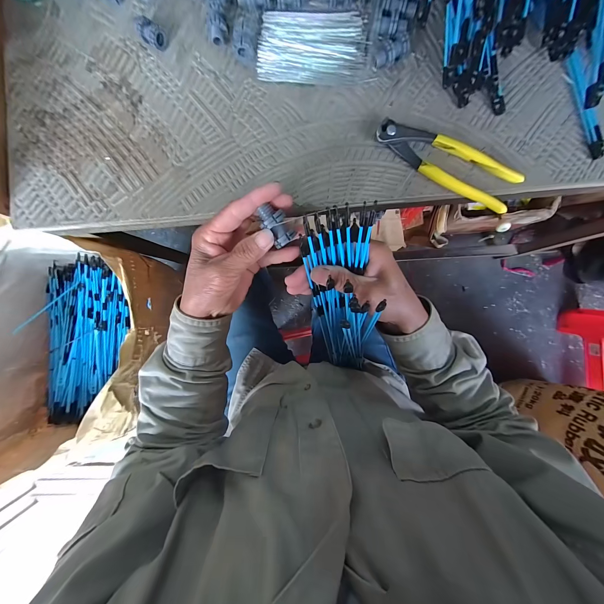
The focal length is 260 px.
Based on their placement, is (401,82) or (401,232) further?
(401,232)

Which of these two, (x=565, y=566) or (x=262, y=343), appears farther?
(x=262, y=343)

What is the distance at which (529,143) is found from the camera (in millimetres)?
291

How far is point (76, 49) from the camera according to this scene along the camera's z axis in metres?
0.319

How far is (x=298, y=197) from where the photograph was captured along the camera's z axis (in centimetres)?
30.7

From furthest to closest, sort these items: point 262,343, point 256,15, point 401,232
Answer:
point 401,232
point 262,343
point 256,15

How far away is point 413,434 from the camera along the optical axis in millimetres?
213

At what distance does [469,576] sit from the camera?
12.8cm

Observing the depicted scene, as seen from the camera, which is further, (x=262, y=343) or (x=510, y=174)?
(x=262, y=343)

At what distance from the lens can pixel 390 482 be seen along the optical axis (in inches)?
6.83

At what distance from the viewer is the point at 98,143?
31.8 cm

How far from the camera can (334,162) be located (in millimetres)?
305

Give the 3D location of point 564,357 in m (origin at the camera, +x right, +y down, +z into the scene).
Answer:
(0.986, 0.207, 0.962)

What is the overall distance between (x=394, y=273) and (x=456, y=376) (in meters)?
0.141

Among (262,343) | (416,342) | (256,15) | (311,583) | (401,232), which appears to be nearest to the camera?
(311,583)

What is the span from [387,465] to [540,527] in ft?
0.278

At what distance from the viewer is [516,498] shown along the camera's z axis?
0.530 ft

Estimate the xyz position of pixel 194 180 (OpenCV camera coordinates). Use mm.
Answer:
(-131, -149, 313)

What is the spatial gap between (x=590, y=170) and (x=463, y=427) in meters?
0.322

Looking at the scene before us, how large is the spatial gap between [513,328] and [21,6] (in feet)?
4.591

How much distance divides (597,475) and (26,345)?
1.253m

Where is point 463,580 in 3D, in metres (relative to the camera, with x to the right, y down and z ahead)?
(0.080, 0.137, 0.126)

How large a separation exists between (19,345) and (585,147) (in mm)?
964
